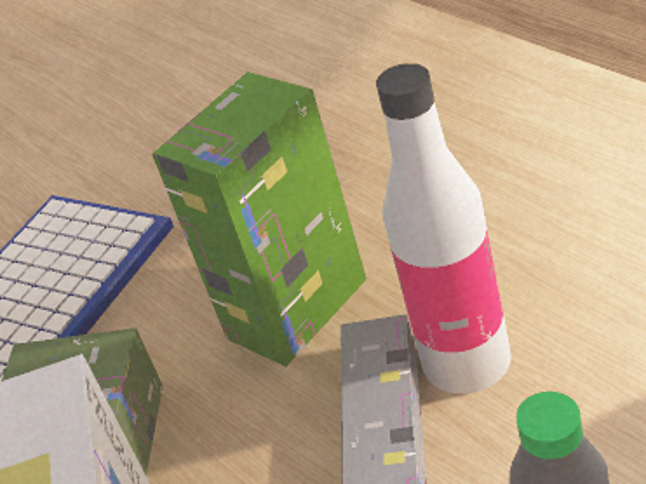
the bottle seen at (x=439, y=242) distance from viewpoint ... 691 millimetres
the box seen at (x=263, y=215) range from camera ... 764 millimetres
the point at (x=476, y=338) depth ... 746 millimetres
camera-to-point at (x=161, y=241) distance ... 964 millimetres
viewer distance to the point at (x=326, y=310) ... 849 millimetres
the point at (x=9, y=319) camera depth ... 914 millimetres
